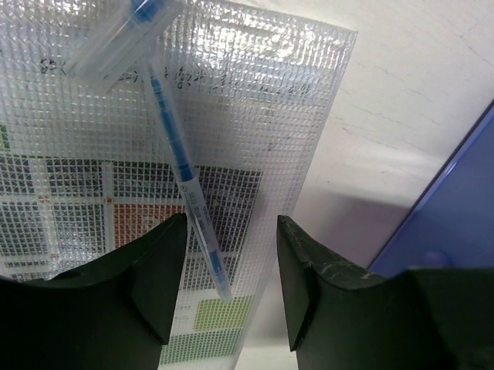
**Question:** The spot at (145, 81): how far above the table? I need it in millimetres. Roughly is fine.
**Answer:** 0

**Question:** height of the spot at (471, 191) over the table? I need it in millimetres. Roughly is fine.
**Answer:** 21

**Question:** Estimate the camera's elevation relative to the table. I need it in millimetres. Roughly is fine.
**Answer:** 127

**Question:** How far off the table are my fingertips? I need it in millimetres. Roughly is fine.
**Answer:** 17

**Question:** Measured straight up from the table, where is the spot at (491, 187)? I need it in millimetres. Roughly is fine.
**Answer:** 28

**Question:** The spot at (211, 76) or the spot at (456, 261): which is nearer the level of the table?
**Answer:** spot at (211, 76)

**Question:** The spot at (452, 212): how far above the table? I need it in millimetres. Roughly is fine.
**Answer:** 20

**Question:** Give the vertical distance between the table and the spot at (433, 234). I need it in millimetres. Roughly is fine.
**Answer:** 19

